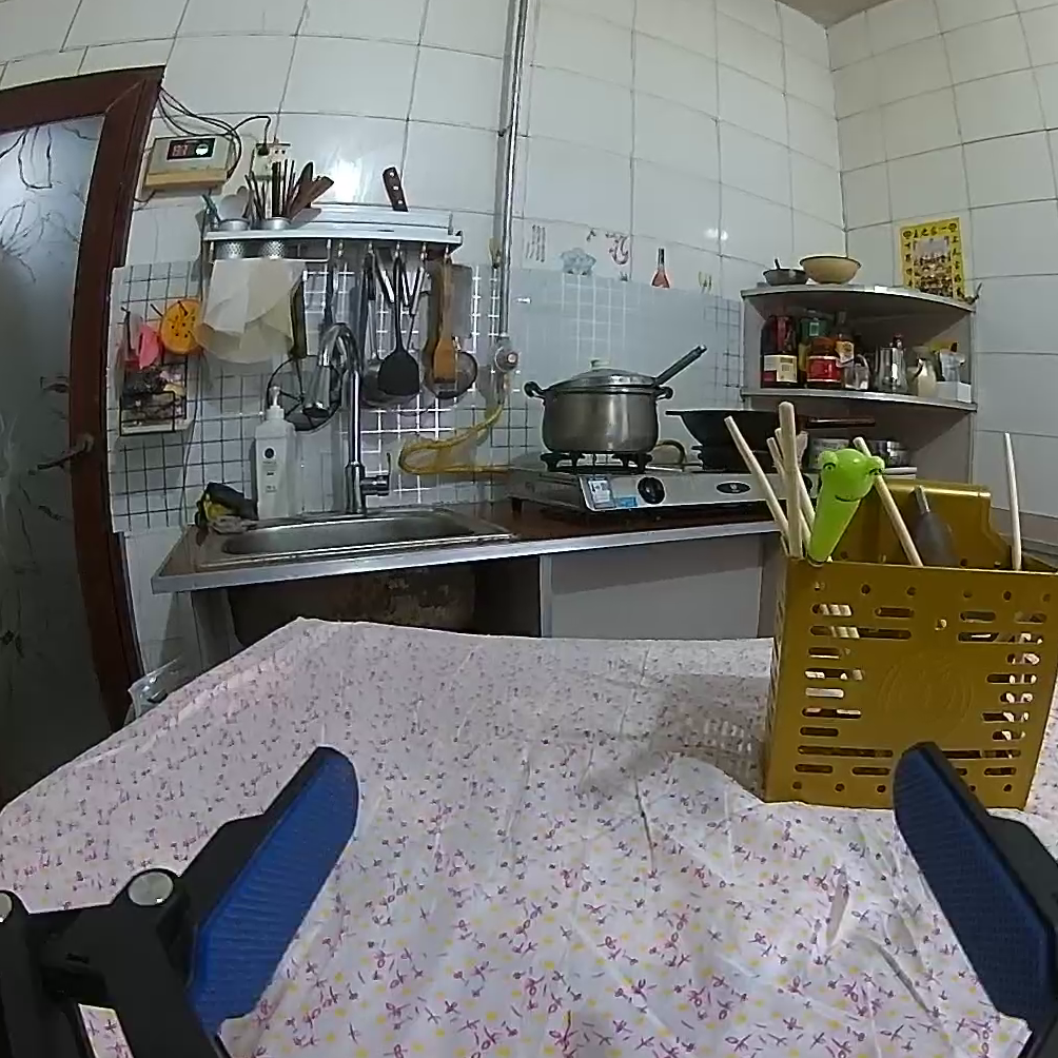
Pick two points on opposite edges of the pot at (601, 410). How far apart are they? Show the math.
Actual span: about 17.8 cm
Opposite edges: (614, 369), (627, 454)
Span in pixels = sqrt((627 - 614)^2 + (454 - 369)^2) = 86 px
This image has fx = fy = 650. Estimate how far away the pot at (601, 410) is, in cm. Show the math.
Depth = focal length * actual span / span in pixels = 650 * 17.8 / 86 = 134.5 cm
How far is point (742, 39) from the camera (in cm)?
173.8
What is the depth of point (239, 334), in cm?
107.8
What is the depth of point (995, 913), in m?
0.064
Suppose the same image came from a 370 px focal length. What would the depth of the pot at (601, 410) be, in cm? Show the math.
Depth = focal length * actual span / span in pixels = 370 * 17.8 / 86 = 76.6 cm
